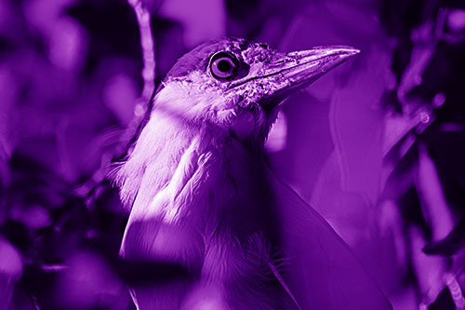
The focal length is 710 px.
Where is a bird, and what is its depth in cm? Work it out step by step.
Pixel: (232, 190)
Edge pixels: (200, 45), (258, 307)
Apparent size = sqrt((258 - 200)^2 + (307 - 45)^2) = 268 px
Actual size ≈ 13.0 cm
Distance from the camera = focal length * actual size / apparent size = 710 * 13.0 / 268 = 34.4 cm
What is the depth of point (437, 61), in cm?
38.6
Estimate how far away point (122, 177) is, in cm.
35.9
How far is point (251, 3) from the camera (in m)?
0.383
